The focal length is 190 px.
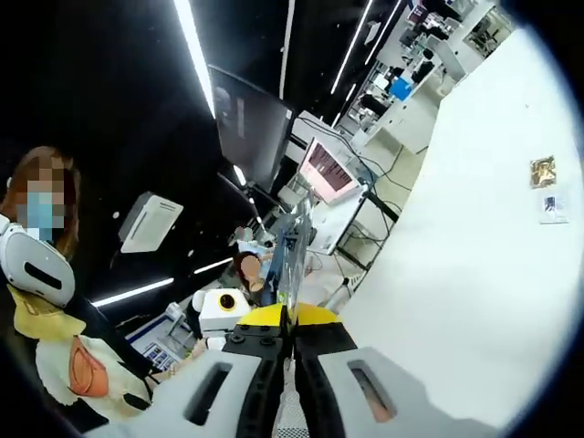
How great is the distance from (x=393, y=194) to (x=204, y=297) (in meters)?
2.79

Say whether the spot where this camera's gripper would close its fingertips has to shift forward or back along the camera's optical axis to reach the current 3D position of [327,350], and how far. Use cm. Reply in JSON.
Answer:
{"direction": "back", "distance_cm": 6.5}

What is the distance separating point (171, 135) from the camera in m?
1.94

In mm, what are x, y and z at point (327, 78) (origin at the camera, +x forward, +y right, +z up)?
(4034, 1009, 3724)

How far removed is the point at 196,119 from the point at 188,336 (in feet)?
15.36

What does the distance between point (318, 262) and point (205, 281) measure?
426.1cm

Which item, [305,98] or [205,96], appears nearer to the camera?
[205,96]

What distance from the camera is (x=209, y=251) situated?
4.82 meters

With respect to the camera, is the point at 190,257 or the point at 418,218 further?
the point at 190,257

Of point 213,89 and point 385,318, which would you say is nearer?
point 385,318

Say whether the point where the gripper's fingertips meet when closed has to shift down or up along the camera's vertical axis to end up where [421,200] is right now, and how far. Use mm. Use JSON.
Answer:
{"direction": "up", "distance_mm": 112}

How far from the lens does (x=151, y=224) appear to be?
2213 millimetres

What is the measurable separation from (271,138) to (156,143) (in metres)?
2.08

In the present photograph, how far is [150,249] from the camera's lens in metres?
2.49

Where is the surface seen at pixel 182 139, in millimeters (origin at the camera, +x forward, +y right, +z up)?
(2155, -1439, 1091)

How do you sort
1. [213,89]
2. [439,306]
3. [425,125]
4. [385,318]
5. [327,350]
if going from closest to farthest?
[327,350]
[439,306]
[385,318]
[213,89]
[425,125]

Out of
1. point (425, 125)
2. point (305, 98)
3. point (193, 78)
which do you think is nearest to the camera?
point (193, 78)

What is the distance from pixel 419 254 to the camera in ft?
1.13

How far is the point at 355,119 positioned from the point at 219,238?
5047 millimetres

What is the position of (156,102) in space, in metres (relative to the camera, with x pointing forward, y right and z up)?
(1.416, -1.417, 1.258)

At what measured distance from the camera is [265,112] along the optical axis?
511mm

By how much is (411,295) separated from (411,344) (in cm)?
10.6

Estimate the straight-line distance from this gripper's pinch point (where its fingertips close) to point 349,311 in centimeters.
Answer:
39.4

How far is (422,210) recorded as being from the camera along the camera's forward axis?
0.43 metres

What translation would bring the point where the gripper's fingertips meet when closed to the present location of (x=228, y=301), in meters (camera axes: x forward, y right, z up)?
(0.121, -0.097, -0.061)

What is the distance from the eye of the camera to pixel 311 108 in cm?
478.4

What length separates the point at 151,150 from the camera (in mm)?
1817
